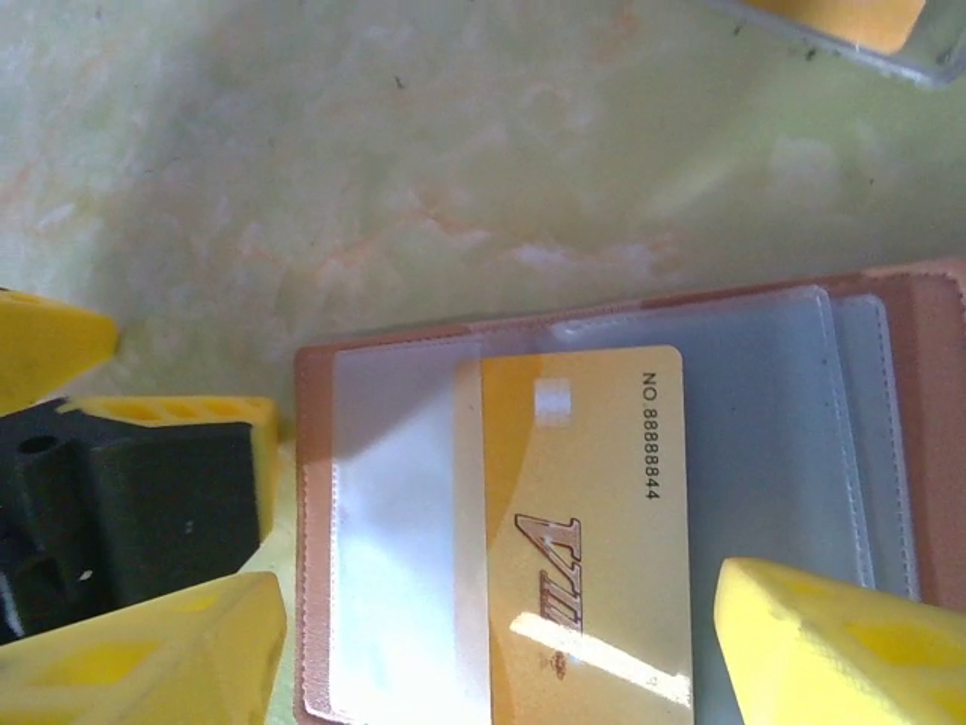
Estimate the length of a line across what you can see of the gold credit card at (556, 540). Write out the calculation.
True span ≈ 4.4 cm
Edge pixels: (487, 544), (686, 534)
Apparent span = sqrt((686 - 487)^2 + (544 - 534)^2) = 199 px
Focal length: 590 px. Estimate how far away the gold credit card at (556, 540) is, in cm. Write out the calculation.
Distance from the camera = focal length * true span / apparent span = 590 * 4.4 / 199 = 13.0 cm
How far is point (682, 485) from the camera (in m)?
0.114
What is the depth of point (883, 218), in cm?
11.2
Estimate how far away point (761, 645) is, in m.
0.079
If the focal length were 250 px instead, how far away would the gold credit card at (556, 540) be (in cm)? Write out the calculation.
Distance from the camera = focal length * true span / apparent span = 250 * 4.4 / 199 = 5.5 cm
